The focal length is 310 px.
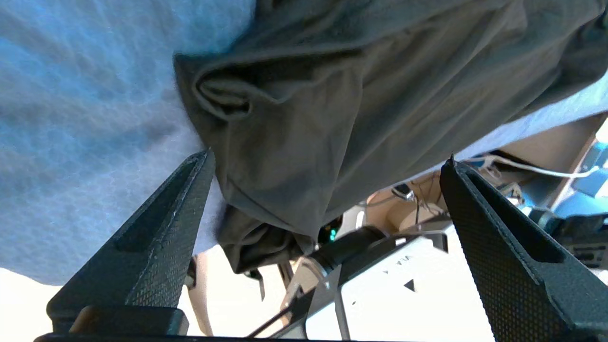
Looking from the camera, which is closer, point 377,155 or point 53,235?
point 53,235

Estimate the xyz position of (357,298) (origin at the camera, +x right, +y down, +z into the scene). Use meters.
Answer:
(0.077, 0.179, 0.448)

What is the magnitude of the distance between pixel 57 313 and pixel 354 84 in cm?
16.6

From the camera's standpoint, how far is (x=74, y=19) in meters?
0.119

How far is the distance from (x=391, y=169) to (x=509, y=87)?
16.1cm

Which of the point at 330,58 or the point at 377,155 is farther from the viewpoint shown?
the point at 377,155

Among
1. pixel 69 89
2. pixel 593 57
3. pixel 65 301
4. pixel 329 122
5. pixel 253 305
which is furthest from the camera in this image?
pixel 253 305

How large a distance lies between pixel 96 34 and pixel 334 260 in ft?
1.583

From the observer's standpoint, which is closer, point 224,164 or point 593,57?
point 224,164

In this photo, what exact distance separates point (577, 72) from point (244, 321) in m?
0.838

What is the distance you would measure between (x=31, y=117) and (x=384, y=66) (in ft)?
0.608

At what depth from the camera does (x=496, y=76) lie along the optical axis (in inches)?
10.95

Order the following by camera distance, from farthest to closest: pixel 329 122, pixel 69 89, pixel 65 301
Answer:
1. pixel 329 122
2. pixel 69 89
3. pixel 65 301

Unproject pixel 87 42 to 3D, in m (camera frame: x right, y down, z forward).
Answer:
(-0.089, -0.054, 0.124)

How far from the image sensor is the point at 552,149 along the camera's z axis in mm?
1007

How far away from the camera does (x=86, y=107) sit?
13.7cm

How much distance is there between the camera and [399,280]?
454 mm

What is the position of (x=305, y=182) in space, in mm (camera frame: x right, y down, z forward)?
(1, 4, 202)

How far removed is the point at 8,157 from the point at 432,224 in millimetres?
544

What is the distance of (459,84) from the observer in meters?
0.240

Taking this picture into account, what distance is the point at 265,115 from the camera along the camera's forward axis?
16.8 centimetres

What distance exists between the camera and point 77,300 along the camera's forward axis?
62 mm

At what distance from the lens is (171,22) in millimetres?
132
